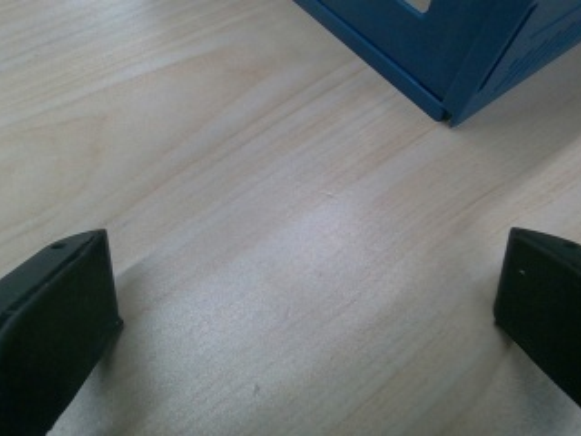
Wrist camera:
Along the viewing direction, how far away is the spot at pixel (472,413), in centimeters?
8.9 centimeters
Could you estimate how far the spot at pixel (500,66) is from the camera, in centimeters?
10.6 centimeters
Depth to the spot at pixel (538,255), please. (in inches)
2.9 inches
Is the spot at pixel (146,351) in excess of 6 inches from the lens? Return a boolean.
False
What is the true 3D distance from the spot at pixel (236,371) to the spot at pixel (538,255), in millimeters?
66 millimeters
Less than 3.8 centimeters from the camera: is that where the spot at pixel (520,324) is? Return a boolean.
False
